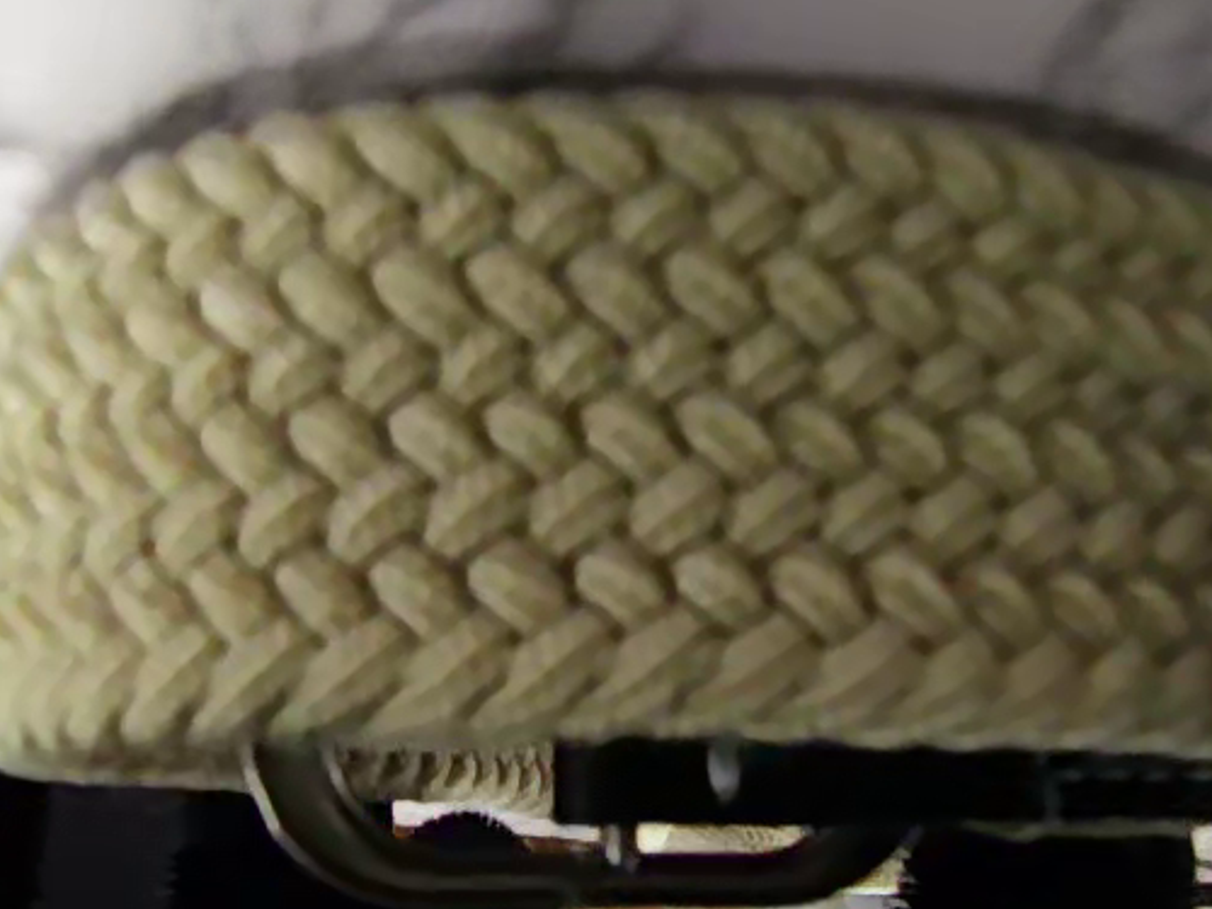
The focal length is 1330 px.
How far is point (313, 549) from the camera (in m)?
0.07
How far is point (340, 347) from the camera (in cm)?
6.5
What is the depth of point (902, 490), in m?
0.06
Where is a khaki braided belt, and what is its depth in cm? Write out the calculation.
Location: (561, 418)
Edge pixels: (738, 95), (740, 737)
Apparent size = √((740 − 738)² + (737 − 95)²) = 642 px
Real size ≈ 3.1 cm
Distance from the camera = focal length × real size / apparent size = 1330 × 3.1 / 642 = 6.4 cm
